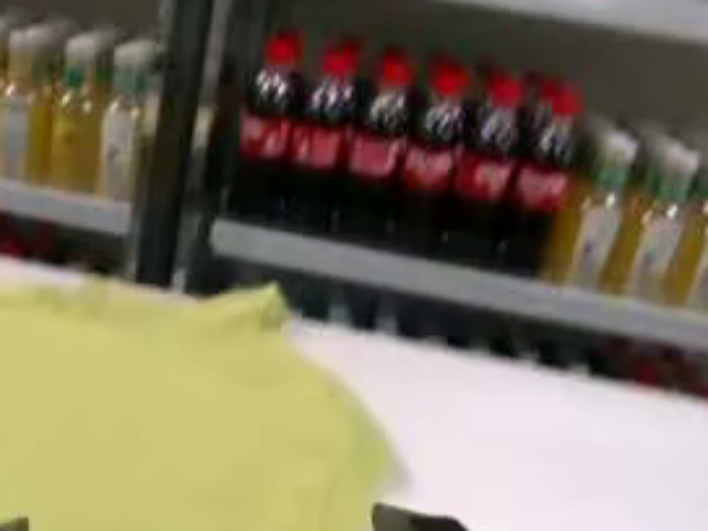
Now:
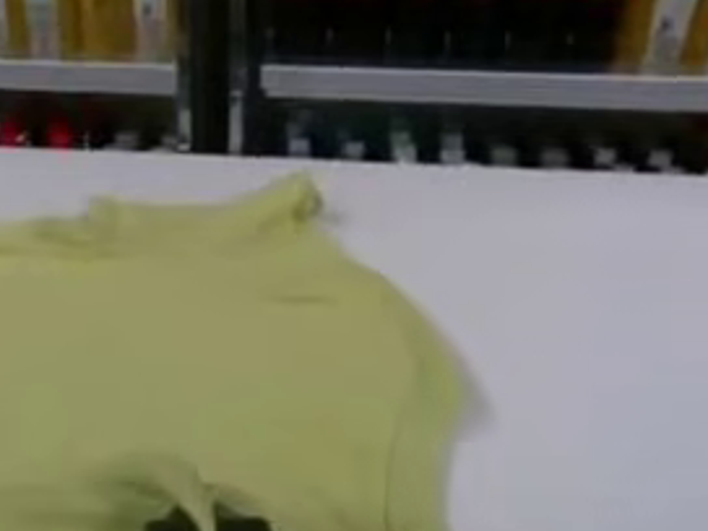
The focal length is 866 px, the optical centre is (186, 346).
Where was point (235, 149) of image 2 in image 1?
[179, 291]
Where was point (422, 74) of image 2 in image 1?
[363, 254]
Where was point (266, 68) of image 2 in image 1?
[218, 225]
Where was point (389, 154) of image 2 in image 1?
[327, 319]
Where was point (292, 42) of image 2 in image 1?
[247, 203]
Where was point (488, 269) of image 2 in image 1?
[384, 436]
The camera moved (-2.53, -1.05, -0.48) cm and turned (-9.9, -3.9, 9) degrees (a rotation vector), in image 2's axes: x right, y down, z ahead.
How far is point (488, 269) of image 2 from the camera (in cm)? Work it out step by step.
Same point in image 1: (384, 436)
Lens distortion: small
With the camera's turn undone = (384, 436) rotated by (9.9, 3.9, -9) degrees = (447, 249)
Disparity in x = 447 − 488 = -41 px
Pixels from centre = 447 − 186 = 261 px
Depth = (focal length × move right − pixels from centre × move ahead) / disparity = (866 × (-2.53) − 261 × (-0.48)) / (-41) = (-2190.98 − (-125.28)) / (-41) = -2065.7 / (-41) = 50.4 cm
